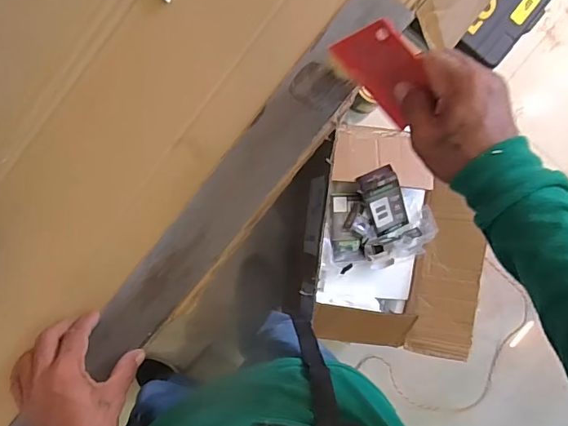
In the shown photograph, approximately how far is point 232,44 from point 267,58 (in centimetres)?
3.9

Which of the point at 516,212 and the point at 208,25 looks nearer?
the point at 516,212

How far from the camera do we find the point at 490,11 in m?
1.198

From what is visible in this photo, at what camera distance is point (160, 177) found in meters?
0.492

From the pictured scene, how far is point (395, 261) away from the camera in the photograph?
1060mm

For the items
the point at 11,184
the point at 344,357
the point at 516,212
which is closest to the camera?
the point at 516,212

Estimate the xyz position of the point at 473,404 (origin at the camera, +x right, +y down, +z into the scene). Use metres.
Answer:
(0.544, 0.558, 1.359)

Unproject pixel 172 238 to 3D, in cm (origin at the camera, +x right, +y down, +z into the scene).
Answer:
(-12.3, 2.8, 49.1)

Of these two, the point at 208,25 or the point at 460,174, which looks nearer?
the point at 460,174

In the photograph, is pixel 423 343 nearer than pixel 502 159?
No

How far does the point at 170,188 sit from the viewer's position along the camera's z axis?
0.495m

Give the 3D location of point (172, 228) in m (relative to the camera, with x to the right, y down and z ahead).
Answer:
(-0.123, 0.018, 0.491)

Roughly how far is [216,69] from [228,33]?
0.038m

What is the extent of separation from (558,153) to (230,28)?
1.254 meters

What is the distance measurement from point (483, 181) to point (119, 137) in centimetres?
35.1

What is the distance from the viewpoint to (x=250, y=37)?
495 mm

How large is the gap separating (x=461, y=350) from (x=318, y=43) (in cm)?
79.5

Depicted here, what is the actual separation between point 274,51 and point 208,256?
8.92 inches

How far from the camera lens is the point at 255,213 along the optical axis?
495mm

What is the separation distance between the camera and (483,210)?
389mm

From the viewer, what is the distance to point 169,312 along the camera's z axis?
48.6 cm

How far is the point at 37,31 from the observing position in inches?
18.52

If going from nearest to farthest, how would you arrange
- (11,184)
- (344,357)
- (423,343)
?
(11,184), (423,343), (344,357)
